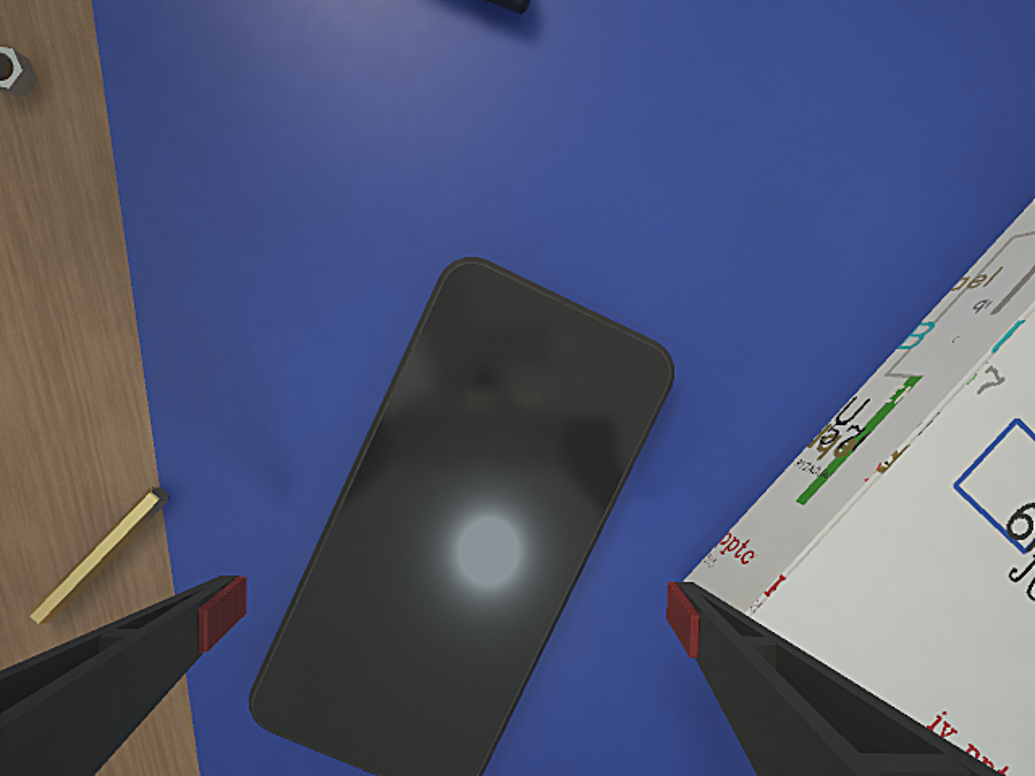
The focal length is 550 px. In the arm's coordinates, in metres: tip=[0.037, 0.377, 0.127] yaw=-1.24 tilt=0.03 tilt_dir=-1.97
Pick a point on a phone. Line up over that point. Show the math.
Phone: at (461, 527)
Where the gripper would land: (465, 547)
Gap right in the picture ≈ -0.001 m
Gap up in the picture ≈ 0.006 m
Picture right, in the arm's axes = (cos(yaw), sin(yaw)) = (cos(-1.24), sin(-1.24)) = (0.325, -0.946)
Picture up, in the arm's axes = (-sin(yaw), cos(yaw)) = (0.946, 0.325)
Move = gap right × picture right + gap up × picture up = -0.001 × (0.325, -0.946) + 0.006 × (0.946, 0.325) = (0.005, 0.003) m
New position = tip + move = (0.037, 0.377) + (0.005, 0.003) = (0.042, 0.380) m
Length of the move = √(0.005² + 0.003²) = 0.006 m
Lined up already (within 0.02 m)? 0.006 < 0.02, so yes
